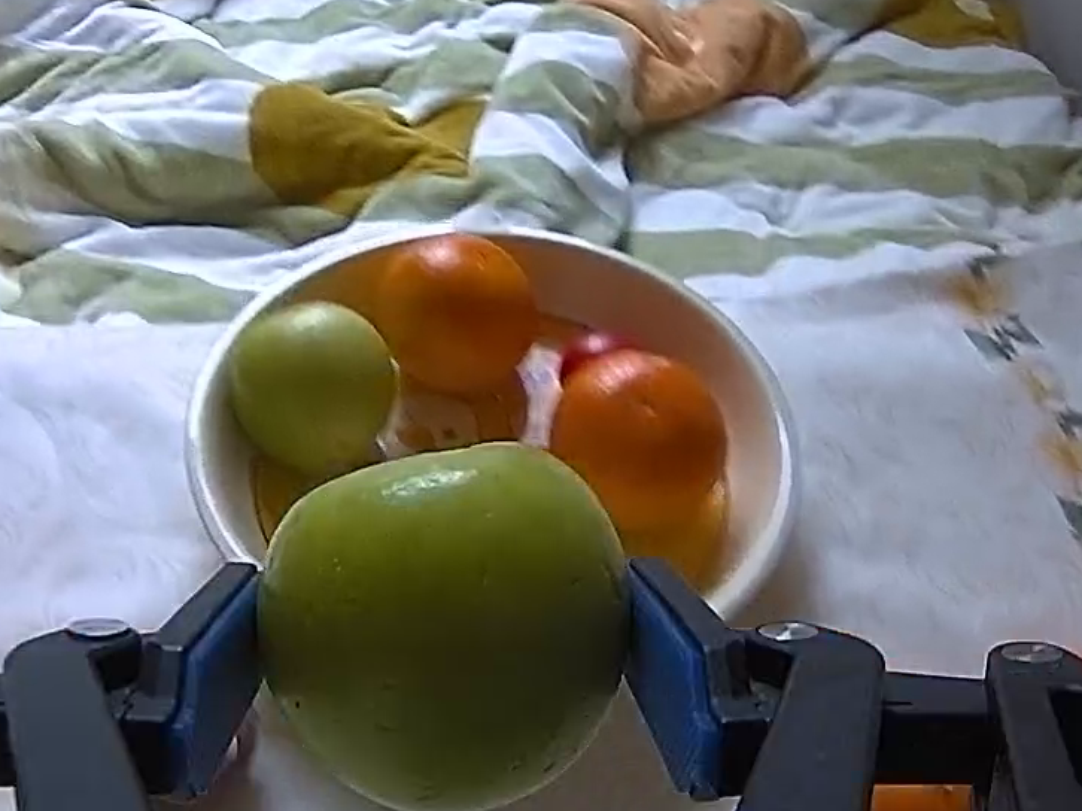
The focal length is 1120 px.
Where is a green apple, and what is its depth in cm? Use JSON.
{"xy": [441, 607], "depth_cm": 12.0}
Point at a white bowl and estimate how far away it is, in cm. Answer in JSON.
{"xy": [590, 283], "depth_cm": 42.3}
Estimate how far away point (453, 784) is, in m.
0.125
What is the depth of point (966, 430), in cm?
40.4
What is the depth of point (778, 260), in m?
0.746
